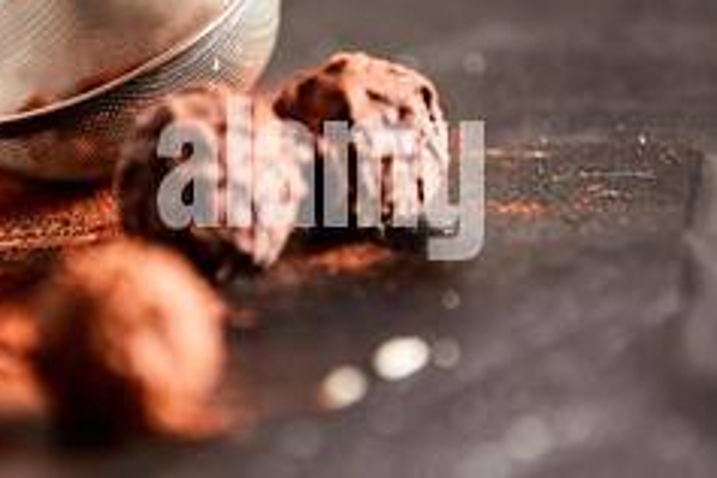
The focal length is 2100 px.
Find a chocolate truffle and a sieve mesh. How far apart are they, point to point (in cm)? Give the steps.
Chocolate truffle: at (128, 343), depth ≈ 27.9 cm
Sieve mesh: at (104, 40), depth ≈ 38.3 cm
Gap in the image plane ≈ 5.1 cm
Depth gap = 38.3 − 27.9 = 10.4 cm
Straight-line distance = √(gap in the image plane² + depth gap²) = √(5.1² + 10.4²) = 11.6 cm
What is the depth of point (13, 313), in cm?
31.0
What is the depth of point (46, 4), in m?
0.382
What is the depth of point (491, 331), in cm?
30.0
